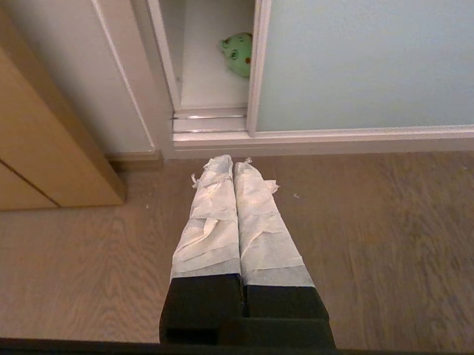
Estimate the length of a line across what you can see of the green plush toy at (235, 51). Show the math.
Actual span: about 9.9 cm
Edges: (235, 73), (236, 33)
Apparent span = sqrt((236 - 235)^2 + (73 - 33)^2) = 40 px
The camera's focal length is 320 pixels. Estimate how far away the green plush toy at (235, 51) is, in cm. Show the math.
Distance = focal length * actual span / apparent span = 320 * 9.9 / 40 = 79.2 cm
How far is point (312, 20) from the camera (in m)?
0.506
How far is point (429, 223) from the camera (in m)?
0.729
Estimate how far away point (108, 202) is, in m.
0.778
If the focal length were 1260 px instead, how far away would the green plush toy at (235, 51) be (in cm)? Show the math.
Distance = focal length * actual span / apparent span = 1260 * 9.9 / 40 = 311.9 cm
